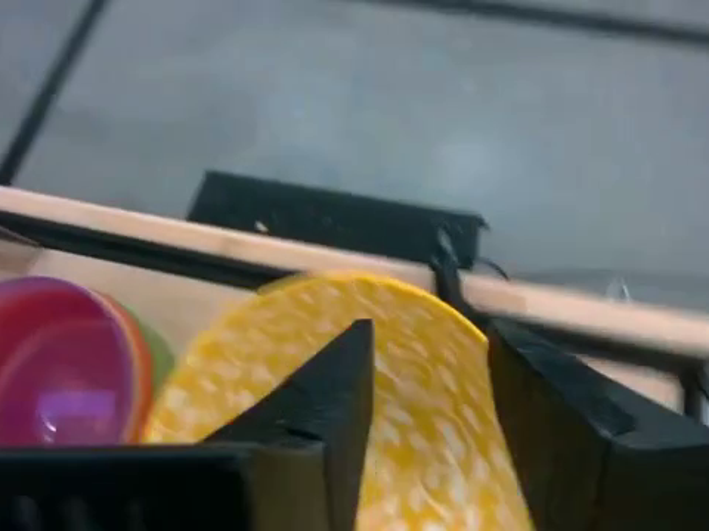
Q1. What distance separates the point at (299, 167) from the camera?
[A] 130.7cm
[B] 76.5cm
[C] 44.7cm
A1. A

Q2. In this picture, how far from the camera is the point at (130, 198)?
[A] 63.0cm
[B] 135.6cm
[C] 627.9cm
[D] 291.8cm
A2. B

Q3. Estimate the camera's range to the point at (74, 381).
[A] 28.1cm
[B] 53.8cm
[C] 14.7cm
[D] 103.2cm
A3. A

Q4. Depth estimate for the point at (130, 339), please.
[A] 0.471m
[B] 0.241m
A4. B

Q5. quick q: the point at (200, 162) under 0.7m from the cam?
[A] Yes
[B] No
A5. B

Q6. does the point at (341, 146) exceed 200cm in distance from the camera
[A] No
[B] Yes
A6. A

